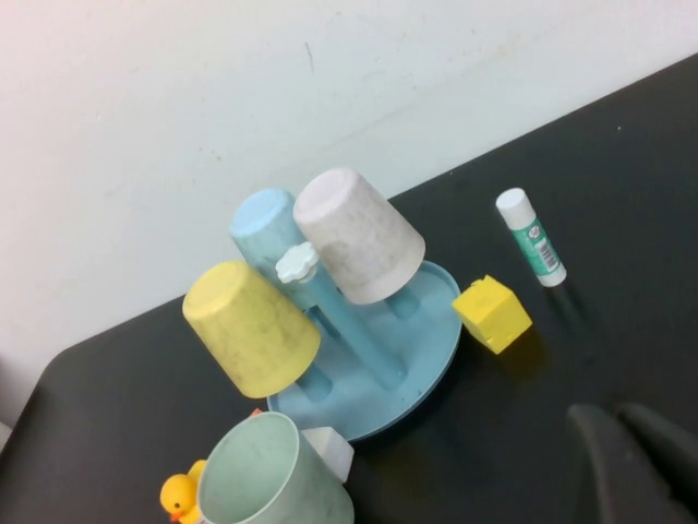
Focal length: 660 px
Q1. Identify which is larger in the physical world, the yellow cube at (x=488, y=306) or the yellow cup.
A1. The yellow cup.

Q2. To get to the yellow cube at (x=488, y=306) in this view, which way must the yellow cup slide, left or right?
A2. Right.

